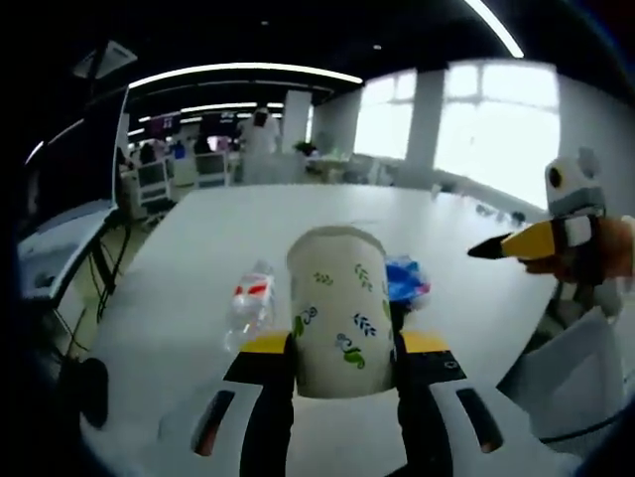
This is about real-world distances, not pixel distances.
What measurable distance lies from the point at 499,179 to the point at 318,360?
271.5cm

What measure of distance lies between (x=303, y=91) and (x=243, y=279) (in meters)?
6.049

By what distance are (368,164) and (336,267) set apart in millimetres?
3309

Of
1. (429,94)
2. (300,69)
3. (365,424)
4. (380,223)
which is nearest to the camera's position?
(365,424)

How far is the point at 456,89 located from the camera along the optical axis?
6.486 feet

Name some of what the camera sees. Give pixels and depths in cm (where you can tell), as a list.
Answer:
- clear plastic bottle (248,303)
- white table (198,248): 41.2 cm
- blue packet (407,278): 35.5 cm
- white paper cup (339,303): 8.9 cm

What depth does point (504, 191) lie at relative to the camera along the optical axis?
1.822 meters

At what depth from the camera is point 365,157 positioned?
3.199 meters

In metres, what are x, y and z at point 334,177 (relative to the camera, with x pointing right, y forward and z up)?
(-0.061, 3.280, 1.078)

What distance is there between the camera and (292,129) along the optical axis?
4.899 m

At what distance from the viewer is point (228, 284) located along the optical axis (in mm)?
327

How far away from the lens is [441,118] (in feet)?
7.811

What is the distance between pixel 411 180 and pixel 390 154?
727 millimetres

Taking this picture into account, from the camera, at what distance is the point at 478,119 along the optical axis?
6.128 ft

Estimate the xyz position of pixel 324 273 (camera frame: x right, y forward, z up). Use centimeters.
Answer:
(-0.6, 9.5, -1.3)

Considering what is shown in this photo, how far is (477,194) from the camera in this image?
2176 millimetres

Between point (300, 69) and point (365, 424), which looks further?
point (300, 69)

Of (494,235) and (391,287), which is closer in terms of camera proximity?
(391,287)
